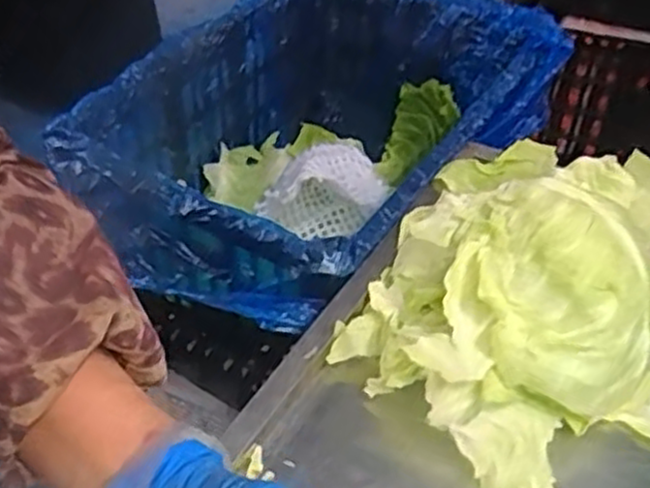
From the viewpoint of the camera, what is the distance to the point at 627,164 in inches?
23.21

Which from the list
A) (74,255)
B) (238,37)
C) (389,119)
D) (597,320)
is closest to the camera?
(74,255)

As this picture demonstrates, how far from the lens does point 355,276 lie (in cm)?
57.6

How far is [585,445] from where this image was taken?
0.50 m

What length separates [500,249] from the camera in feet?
1.61

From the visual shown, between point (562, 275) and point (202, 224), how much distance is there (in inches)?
11.33

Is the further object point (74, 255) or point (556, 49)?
point (556, 49)

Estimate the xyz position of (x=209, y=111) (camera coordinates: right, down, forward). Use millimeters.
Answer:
(-137, -155, 869)

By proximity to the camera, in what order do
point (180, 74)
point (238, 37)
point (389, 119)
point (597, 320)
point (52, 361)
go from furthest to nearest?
point (389, 119)
point (238, 37)
point (180, 74)
point (597, 320)
point (52, 361)

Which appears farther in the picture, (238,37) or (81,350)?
(238,37)

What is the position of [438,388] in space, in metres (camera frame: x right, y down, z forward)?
(0.070, 0.092, 0.480)

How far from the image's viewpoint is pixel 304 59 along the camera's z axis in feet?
3.37

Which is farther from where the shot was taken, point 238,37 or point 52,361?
point 238,37

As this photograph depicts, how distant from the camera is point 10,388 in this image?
0.900 ft

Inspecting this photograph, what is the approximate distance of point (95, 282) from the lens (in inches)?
12.12

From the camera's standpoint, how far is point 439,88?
920mm

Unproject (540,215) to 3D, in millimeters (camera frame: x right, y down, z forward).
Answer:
(131, -17, 481)

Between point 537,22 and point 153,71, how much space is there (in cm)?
41.5

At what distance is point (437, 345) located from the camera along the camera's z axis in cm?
48.3

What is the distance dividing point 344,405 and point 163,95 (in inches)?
17.06

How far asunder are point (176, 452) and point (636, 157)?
1.461 feet

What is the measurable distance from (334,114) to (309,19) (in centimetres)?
13.0

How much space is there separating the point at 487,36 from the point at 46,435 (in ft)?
2.40
